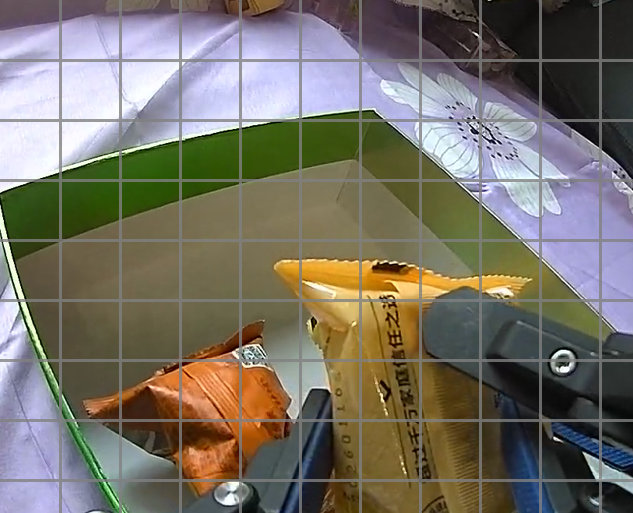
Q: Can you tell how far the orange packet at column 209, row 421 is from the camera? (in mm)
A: ~133mm
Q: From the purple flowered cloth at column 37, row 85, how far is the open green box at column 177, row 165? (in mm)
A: ~204mm
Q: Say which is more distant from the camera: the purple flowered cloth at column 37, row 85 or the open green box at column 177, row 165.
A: The purple flowered cloth
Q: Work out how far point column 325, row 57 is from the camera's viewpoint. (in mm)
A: ~443mm
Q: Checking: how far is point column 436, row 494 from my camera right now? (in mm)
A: ~94mm
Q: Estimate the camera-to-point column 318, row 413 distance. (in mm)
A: ~102mm
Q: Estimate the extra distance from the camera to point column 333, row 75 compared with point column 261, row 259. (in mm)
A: ~170mm
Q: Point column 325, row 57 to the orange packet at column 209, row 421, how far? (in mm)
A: ~395mm
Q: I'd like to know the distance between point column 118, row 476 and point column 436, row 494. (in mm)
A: ~126mm
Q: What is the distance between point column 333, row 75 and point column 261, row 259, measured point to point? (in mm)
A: ~243mm
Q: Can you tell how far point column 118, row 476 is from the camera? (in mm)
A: ~158mm
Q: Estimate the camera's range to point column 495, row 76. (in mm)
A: ~632mm
